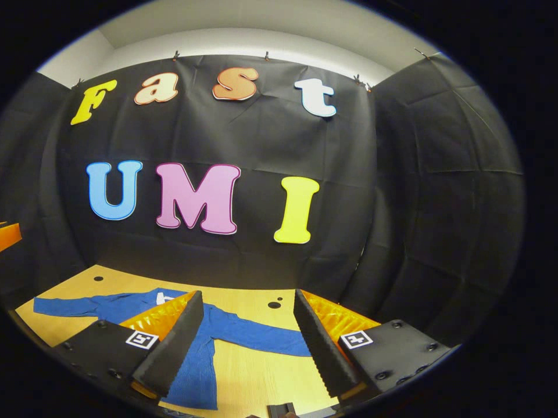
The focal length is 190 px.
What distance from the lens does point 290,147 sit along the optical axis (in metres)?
0.71

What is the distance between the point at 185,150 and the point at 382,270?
1.03m

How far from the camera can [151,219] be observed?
0.64 metres

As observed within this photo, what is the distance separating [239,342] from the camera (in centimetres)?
41.8

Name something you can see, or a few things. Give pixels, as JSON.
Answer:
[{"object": "wooden table", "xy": [258, 371]}]

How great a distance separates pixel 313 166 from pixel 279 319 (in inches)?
27.17

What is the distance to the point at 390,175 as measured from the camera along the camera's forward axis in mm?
762

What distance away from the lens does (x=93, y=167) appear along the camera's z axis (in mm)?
496

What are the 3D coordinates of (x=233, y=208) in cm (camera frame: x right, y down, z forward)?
(-17.6, -0.1, 70.2)

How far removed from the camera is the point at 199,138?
62.9 cm

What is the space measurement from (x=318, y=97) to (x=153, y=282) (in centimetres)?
126.9

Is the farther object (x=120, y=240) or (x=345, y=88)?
(x=345, y=88)

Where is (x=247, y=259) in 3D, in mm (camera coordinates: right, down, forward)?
(-131, 248, 761)

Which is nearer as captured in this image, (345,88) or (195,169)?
(195,169)

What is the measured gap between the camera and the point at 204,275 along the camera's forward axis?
74.0 cm

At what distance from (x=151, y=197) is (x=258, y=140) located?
51.3 centimetres

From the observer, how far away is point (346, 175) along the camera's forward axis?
30.68 inches
